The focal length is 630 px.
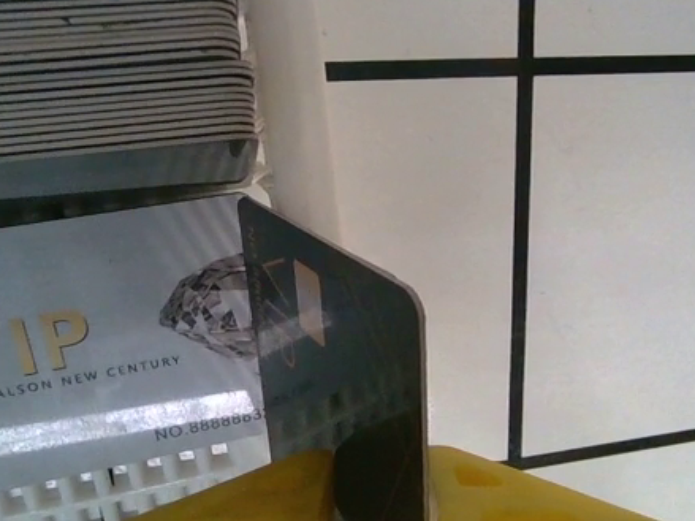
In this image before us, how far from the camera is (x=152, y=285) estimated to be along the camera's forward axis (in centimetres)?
12.7

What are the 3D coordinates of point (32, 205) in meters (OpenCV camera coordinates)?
(-0.061, -0.011, 0.121)

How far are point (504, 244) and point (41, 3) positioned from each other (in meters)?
0.109

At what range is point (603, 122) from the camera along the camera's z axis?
144 millimetres

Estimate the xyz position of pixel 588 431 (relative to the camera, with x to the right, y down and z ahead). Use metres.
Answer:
(0.064, 0.046, 0.165)

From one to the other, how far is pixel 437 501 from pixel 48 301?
0.091m

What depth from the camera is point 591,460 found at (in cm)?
16.8

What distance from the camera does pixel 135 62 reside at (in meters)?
0.070

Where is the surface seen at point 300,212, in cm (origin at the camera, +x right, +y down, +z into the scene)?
(-1.0, -1.0, 13.6)

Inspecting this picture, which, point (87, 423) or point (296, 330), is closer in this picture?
point (296, 330)

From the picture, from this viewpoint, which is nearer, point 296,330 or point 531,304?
point 296,330

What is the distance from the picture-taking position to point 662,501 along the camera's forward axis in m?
0.176

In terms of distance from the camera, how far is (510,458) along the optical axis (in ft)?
0.533

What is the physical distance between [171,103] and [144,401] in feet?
0.274

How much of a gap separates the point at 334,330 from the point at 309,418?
2.5 centimetres

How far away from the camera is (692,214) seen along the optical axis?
0.155 meters

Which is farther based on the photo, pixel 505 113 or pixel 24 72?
pixel 505 113

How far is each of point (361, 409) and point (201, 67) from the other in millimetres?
48

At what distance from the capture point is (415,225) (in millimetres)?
141

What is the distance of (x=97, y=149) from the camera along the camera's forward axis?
0.072 m

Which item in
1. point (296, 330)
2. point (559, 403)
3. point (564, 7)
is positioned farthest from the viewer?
point (559, 403)

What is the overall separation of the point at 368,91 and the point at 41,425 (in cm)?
10.0

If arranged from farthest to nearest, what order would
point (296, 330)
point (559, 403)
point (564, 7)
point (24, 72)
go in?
1. point (559, 403)
2. point (564, 7)
3. point (296, 330)
4. point (24, 72)
